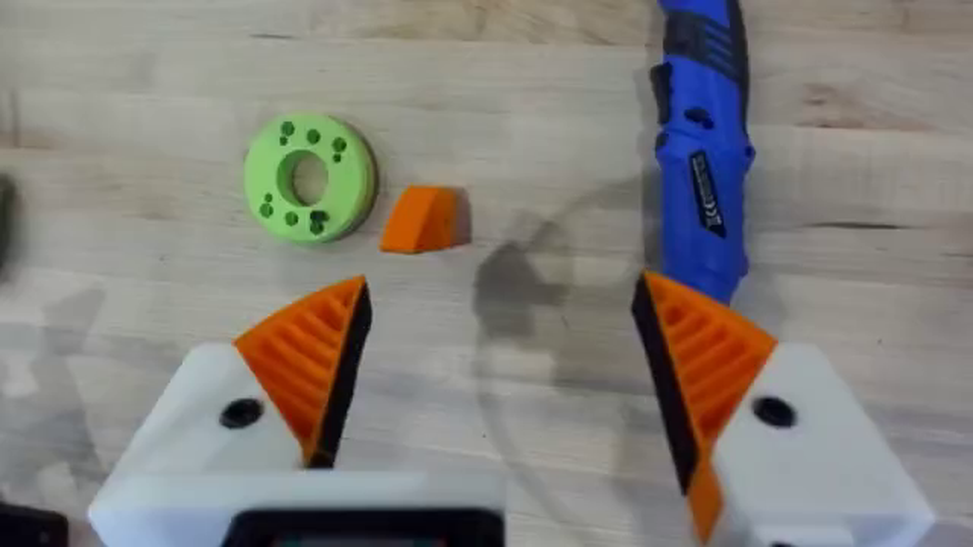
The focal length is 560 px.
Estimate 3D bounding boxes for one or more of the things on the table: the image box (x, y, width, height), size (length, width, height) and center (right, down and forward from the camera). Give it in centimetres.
- orange plastic piece: [380, 185, 78, 69]; [3.9, 2.3, 8.7]; [-3.7, -3.4, 33.4] cm
- green round disc: [245, 114, 131, 129]; [8.9, 8.3, 2.5]; [-11.8, -6.4, 37.8] cm

